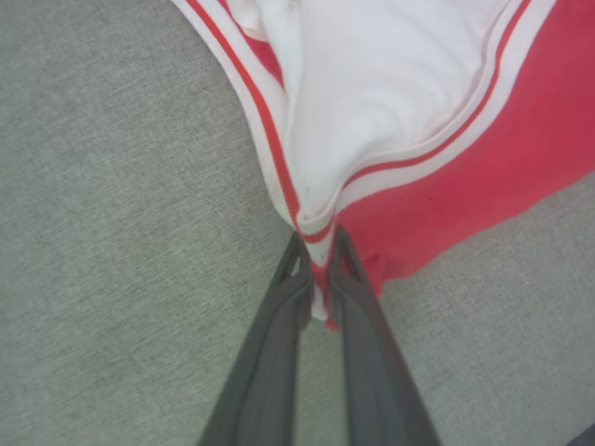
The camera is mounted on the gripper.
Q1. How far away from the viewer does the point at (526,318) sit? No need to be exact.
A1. That's 6 inches.

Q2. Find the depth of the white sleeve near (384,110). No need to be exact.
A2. Roughly 5 inches from the viewpoint.

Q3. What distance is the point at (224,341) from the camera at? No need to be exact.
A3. 5 inches from the camera.

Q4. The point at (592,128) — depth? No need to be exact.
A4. The point at (592,128) sits about 5 inches away.

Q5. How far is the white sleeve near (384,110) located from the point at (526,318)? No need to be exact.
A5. Estimated: 5 inches.

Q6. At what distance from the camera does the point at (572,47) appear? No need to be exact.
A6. 5 inches.

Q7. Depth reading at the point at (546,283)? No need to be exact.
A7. 6 inches from the camera.

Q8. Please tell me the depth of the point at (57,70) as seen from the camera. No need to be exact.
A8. The point at (57,70) sits about 6 inches away.

